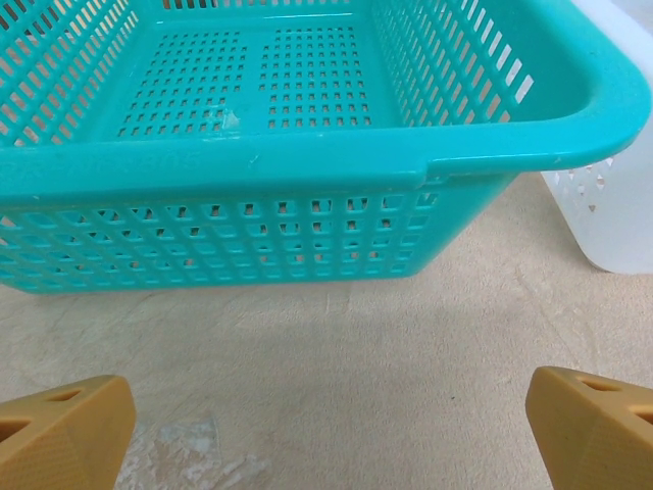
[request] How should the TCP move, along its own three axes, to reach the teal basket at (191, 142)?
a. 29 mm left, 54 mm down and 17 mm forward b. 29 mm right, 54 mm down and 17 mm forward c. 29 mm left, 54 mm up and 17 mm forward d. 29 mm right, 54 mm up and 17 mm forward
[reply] c
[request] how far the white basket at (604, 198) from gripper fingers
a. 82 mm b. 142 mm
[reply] b
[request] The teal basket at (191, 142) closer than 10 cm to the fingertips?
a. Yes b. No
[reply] a
